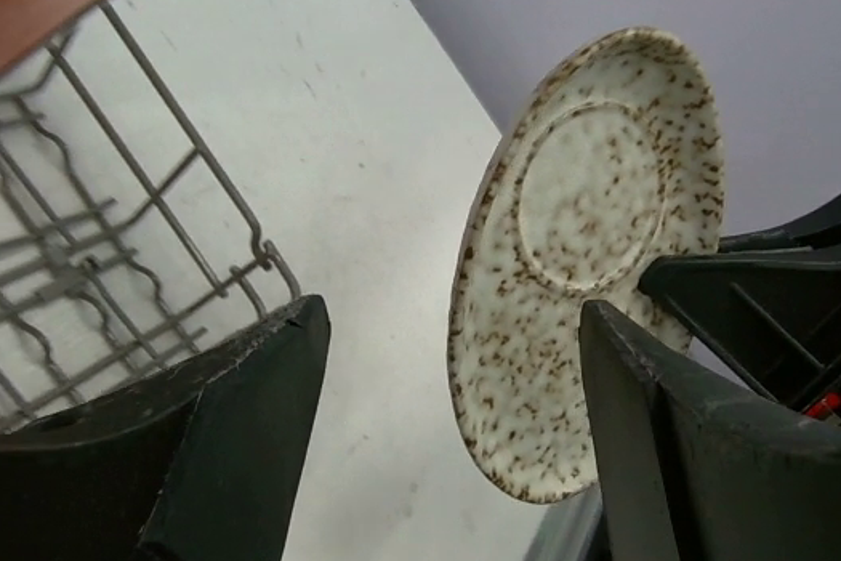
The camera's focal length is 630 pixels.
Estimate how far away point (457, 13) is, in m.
0.649
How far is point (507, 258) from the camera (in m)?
0.206
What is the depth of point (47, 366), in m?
0.290
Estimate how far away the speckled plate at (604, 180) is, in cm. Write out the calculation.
Actual span ~ 16.7 cm
Opposite edges: (519, 499), (648, 29)
Span in the image = sqrt((648 - 519)**2 + (499 - 29)**2) = 487 px
Distance = focal length * actual span / span in the image = 630 * 16.7 / 487 = 21.6 cm
